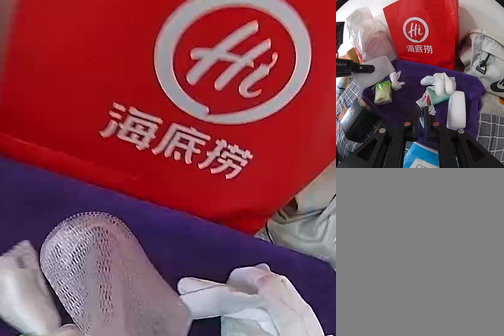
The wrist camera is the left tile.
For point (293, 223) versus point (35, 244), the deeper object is point (293, 223).
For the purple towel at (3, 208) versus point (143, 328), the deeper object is the purple towel at (3, 208).
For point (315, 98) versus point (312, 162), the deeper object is point (312, 162).
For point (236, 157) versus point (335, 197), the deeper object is point (335, 197).
